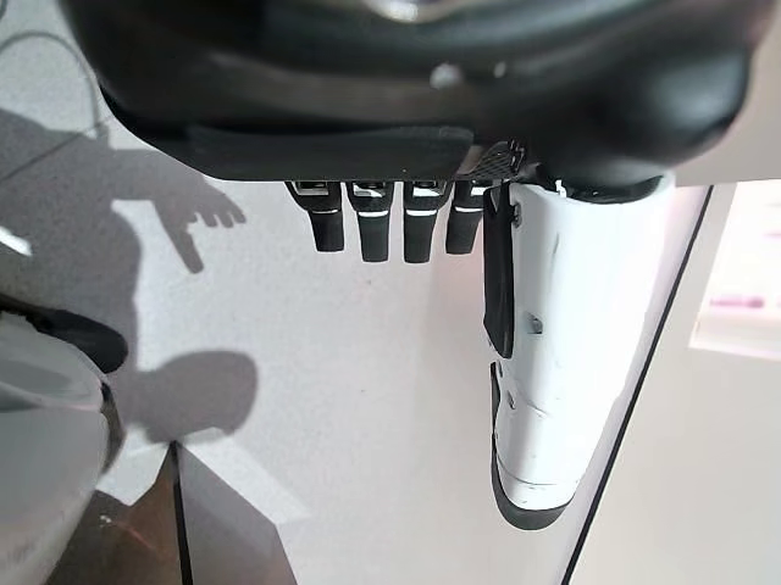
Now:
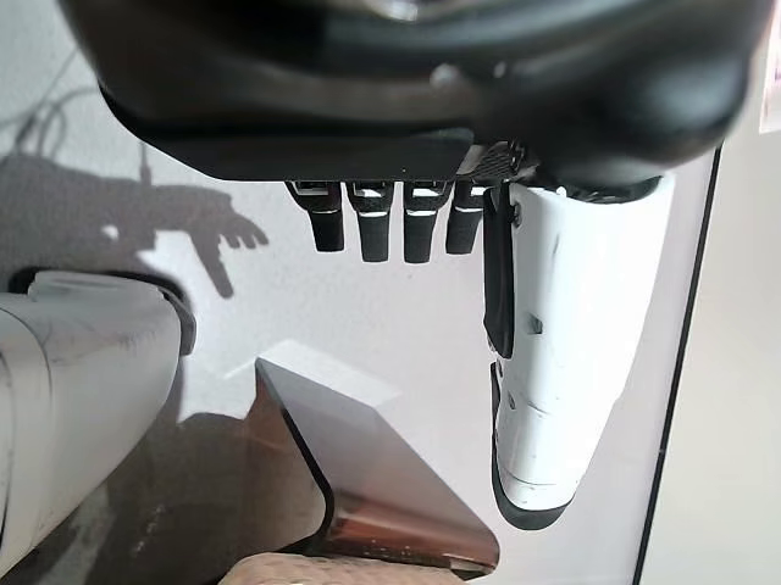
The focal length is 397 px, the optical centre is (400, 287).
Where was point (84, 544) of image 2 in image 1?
out of view
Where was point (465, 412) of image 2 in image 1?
[367, 551]
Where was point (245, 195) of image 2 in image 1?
[235, 273]
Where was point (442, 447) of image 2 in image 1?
out of view
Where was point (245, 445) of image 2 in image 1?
[118, 538]
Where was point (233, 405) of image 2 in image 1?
[127, 487]
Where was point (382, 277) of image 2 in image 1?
[335, 385]
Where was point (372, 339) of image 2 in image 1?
[302, 448]
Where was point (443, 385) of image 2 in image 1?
[355, 515]
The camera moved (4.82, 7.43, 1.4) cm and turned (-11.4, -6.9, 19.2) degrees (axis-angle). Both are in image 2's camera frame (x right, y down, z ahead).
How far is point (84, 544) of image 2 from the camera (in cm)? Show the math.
Match in image 1: out of view, so can't triangulate
Depth ≈ 53.7 cm
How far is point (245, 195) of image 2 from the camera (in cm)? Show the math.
Match in image 1: (235, 273)
Lens distortion: small
With the camera's turn undone = (235, 273) rotated by (11.4, 6.9, -19.2) degrees = (278, 242)
Disparity in y = 242 - 195 = 47 px
Pixels from centre = 242 - 287 = -45 px
Depth = (focal length × move down - pixels from centre × move ahead) / disparity = (397 × 7.43 - (-45) × 1.4) / 47 = (2949.71 - (-63)) / 47 = 3012.71 / 47 = 64.1 cm
